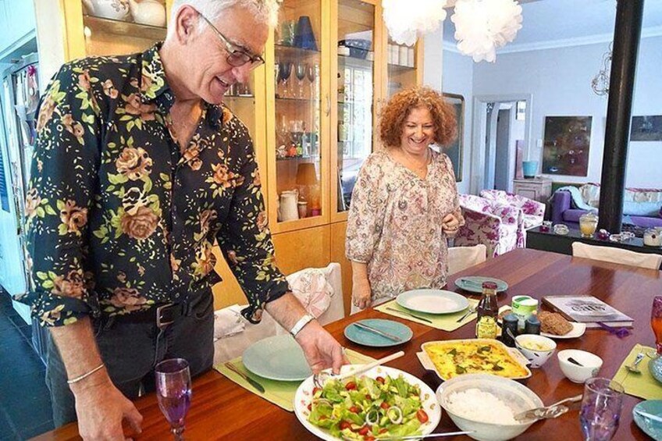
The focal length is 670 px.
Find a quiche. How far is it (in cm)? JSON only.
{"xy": [474, 358], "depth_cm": 169.9}
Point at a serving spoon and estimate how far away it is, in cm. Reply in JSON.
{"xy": [352, 372], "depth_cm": 155.6}
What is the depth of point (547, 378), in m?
1.675
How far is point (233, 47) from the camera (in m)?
1.448
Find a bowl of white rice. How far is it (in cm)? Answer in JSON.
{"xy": [487, 405], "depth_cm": 146.0}
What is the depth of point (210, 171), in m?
1.581
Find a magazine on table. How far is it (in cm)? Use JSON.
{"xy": [587, 311], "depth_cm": 206.3}
